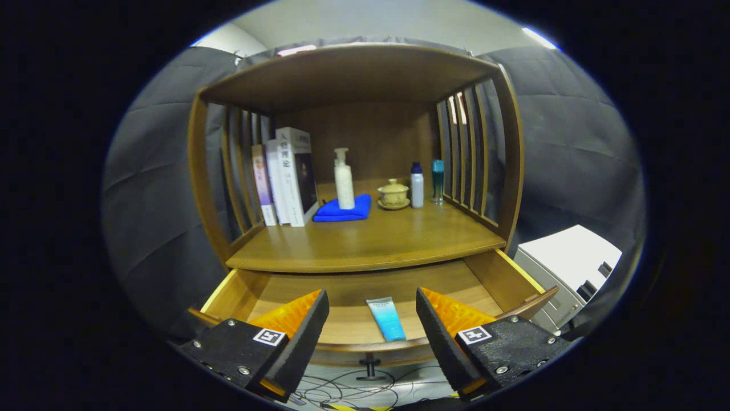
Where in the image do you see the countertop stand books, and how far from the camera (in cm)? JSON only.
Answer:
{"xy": [291, 177], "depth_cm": 38.8}

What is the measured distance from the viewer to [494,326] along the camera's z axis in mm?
61

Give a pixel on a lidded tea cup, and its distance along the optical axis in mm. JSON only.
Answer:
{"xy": [393, 194], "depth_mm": 475}

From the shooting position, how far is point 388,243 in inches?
12.74

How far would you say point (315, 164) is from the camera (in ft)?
1.812

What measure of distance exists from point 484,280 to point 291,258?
37.2 cm

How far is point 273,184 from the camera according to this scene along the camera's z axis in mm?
401

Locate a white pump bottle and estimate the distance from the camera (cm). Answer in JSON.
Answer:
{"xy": [343, 180], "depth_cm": 46.9}

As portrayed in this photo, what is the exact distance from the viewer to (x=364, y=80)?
30.7 centimetres

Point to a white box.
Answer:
[570,262]

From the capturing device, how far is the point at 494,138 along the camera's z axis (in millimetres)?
946

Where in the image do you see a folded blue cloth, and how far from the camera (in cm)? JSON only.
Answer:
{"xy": [340, 214], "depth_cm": 44.9}

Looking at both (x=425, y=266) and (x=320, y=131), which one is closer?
(x=425, y=266)

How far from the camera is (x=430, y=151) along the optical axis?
560 mm

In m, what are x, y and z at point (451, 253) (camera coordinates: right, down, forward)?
(0.130, 0.073, 0.271)

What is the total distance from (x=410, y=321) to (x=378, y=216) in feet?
0.936

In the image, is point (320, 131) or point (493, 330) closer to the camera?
point (493, 330)

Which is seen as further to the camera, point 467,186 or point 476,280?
point 467,186

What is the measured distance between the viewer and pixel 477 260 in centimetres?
33.7

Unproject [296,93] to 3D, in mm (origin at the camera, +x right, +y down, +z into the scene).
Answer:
(-175, -325, 331)

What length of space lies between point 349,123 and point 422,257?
487mm

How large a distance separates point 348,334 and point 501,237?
1.091 feet

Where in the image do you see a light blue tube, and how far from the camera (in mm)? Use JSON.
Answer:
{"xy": [387, 318], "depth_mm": 264}
